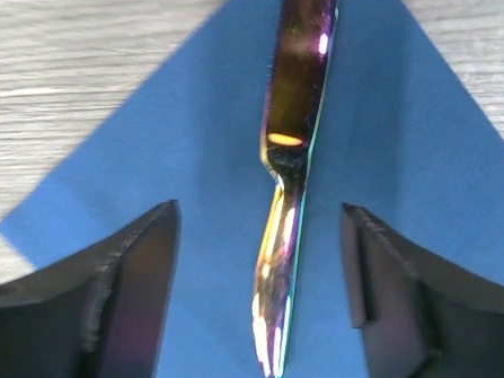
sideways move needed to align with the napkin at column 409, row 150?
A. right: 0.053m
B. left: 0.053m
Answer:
A.
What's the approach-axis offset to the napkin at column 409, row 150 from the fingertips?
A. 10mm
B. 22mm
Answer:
B.
